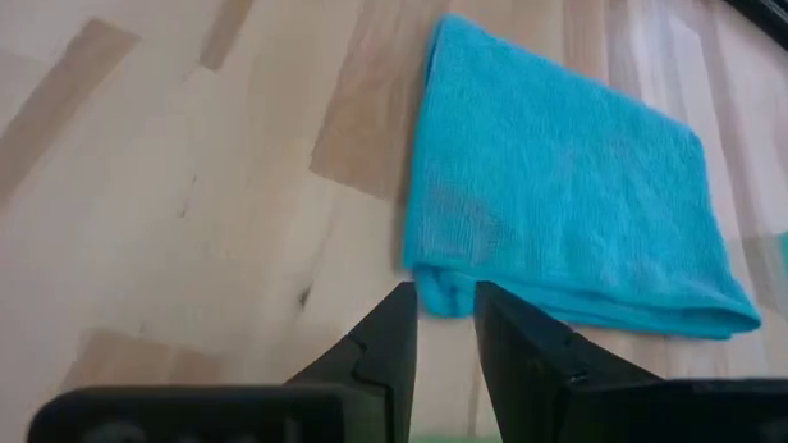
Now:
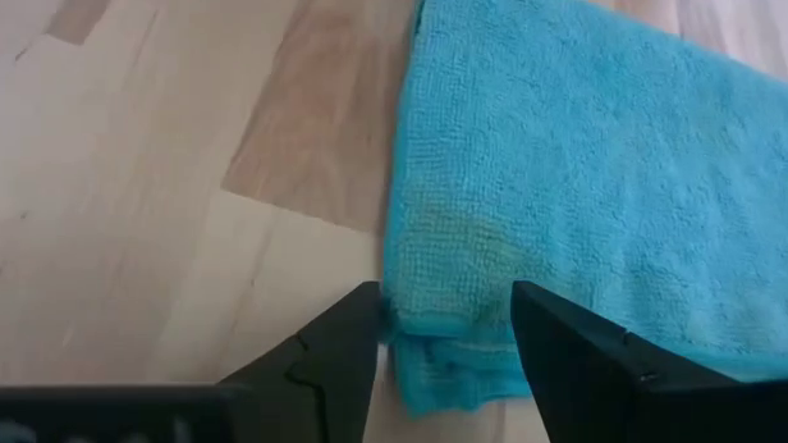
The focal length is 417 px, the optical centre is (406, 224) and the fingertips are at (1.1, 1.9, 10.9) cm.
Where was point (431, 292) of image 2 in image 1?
[439, 240]
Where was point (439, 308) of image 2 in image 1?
[444, 250]
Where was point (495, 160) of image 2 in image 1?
[481, 162]
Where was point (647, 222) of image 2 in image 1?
[578, 209]
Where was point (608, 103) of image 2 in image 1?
[555, 128]
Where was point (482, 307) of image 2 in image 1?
[472, 253]
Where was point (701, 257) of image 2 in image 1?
[613, 235]
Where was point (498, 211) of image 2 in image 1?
[482, 195]
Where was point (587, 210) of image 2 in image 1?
[539, 198]
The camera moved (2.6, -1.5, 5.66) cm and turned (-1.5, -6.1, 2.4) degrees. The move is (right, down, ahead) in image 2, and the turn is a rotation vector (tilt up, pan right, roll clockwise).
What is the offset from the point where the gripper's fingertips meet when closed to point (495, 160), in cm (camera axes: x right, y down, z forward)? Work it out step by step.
Match in image 1: (481, 162)
Lens distortion: small
Without the rotation = (481, 162) rotated by (1.5, 6.1, -2.4) degrees = (525, 145)
Parallax in x = 525 − 495 = 30 px
Pixels from centre = 525 − 406 = 119 px
Depth = (focal length × move right − pixels from centre × move ahead) / parallax = (417 × 2.6 − 119 × 5.66) / 30 = (1084.2 − 673.54) / 30 = 410.66 / 30 = 13.7 cm
Right of the camera = (x − centre x) × depth / focal length = (495 − 406) × 13.7 / 417 = 2.9 cm
Down from the camera = (y − centre y) × depth / focal length = (160 − 224) × 13.7 / 417 = -2.1 cm
Offset = (right, down, depth) − fingertips = (2.9, -2.1, 13.7) − (1.1, 1.9, 10.9) = (1.8, -4.0, 2.8) cm
Between the fingers? no
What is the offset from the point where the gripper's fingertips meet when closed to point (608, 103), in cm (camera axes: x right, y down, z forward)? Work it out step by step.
Match in image 1: (555, 128)
Lens distortion: small
Without the rotation = (555, 128) rotated by (1.5, 6.1, -2.4) degrees = (604, 104)
Parallax in x = 604 − 608 = -4 px, too small to triangulate
Estimated depth ≈ 16.0 cm
Right of the camera = (x − centre x) × depth / focal length = (608 − 406) × 16.0 / 417 = 7.8 cm
Down from the camera = (y − centre y) × depth / focal length = (103 − 224) × 16.0 / 417 = -4.6 cm
Offset = (right, down, depth) − fingertips = (7.8, -4.6, 16.0) − (1.1, 1.9, 10.9) = (6.7, -6.5, 5.1) cm
Between the fingers? no
